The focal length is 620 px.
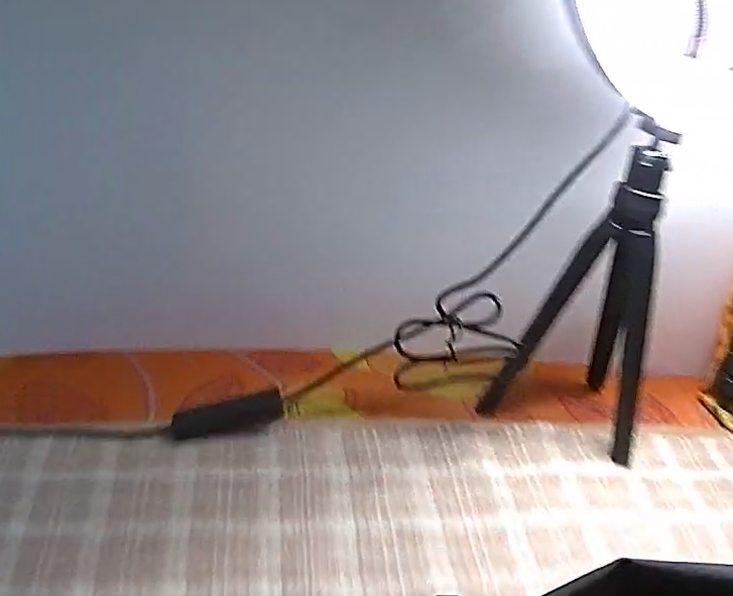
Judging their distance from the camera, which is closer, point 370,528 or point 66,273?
point 370,528

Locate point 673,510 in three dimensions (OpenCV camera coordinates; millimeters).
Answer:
(193, 129, 338)

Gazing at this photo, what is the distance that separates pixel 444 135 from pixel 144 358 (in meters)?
0.253

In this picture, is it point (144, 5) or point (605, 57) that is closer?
point (605, 57)

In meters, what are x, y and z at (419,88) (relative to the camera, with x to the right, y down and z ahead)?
(0.028, -0.131, 0.368)

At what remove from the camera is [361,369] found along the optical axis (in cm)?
43.2

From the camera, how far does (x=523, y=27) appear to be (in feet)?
1.148

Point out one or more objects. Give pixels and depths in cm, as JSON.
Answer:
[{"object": "checked cover", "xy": [126, 585], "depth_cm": 25.7}, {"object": "small black tripod", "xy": [610, 303], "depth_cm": 39.9}, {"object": "orange printed sheet", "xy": [76, 383], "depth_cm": 39.4}, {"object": "checked bed", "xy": [176, 585], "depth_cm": 26.1}]

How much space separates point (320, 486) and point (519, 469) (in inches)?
4.86

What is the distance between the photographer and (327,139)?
0.383 m

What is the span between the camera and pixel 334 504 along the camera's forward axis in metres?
0.317

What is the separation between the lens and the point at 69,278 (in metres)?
0.408

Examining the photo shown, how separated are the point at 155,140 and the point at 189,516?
0.746 ft

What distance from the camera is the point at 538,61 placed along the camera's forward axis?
361mm

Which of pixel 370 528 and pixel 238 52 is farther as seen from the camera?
pixel 238 52

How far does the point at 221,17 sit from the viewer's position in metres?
0.337

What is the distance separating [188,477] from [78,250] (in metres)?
0.184

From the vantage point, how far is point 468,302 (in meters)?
0.442
